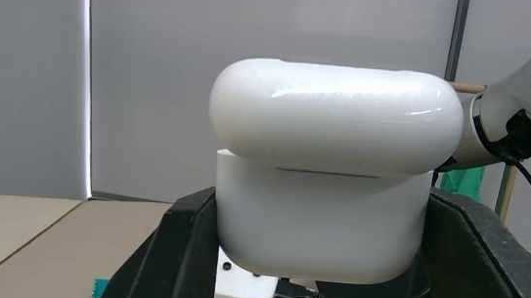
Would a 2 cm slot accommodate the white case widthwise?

Nope

